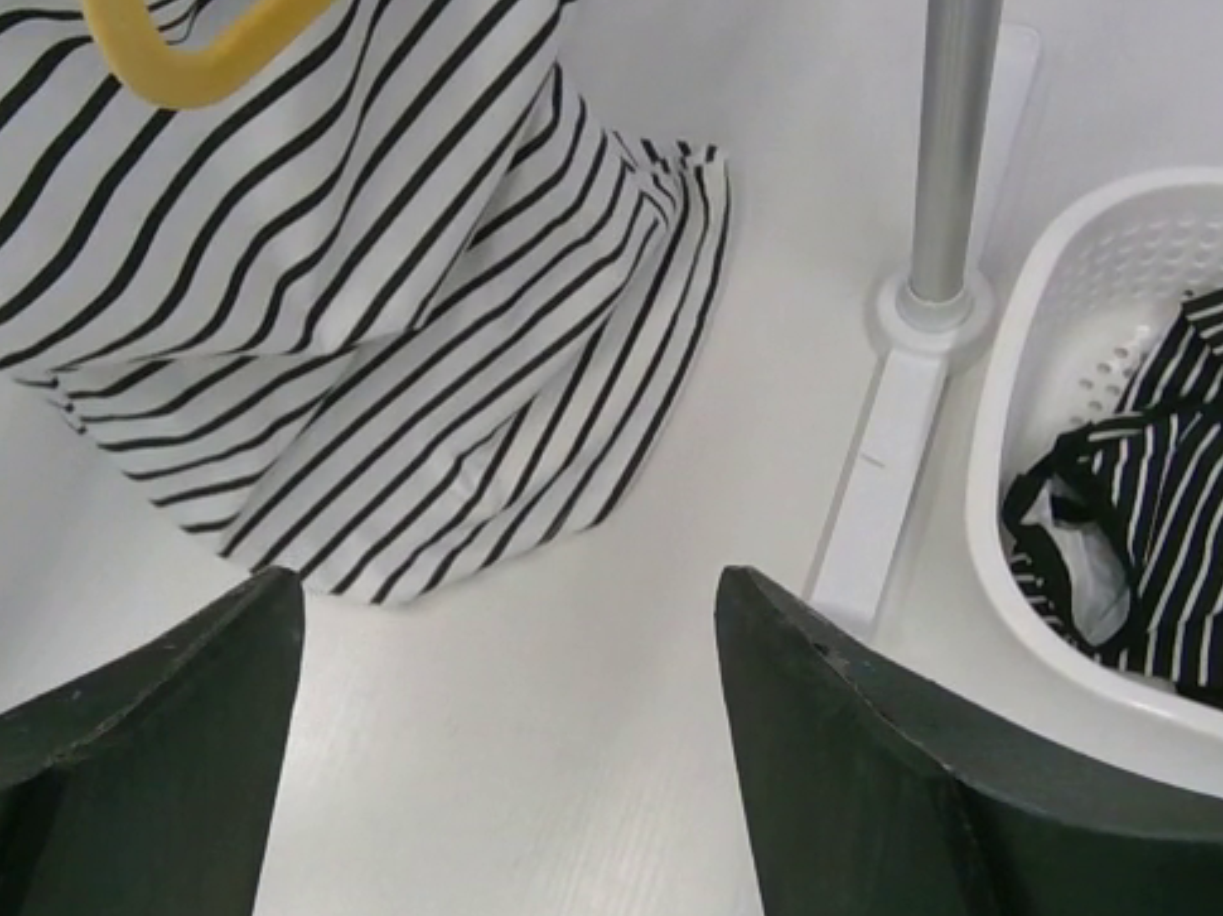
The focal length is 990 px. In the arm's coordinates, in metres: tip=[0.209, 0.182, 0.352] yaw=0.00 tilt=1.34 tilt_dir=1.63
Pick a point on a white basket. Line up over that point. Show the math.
White basket: pixel (1105, 276)
Going straight down, the gripper lands at: (690, 817)
Error right in the image ≈ 0.215 m
Error up in the image ≈ 0.227 m
Image right, in the arm's axes = (cos(yaw), sin(yaw)) = (cos(0.00), sin(0.00)) = (1.000, 0.000)
Image up, in the arm's axes = (-sin(yaw), cos(yaw)) = (0.000, 1.000)
Move = error right × image right + error up × image up = 0.215 × (1.000, 0.000) + 0.227 × (0.000, 1.000) = (0.215, 0.227) m
New position = tip + move = (0.209, 0.182) + (0.215, 0.227) = (0.424, 0.409) m
Distance to move = √(0.215² + 0.227²) = 0.313 m
Already lined up (within 0.02 m)? 0.313 ≥ 0.02, so no
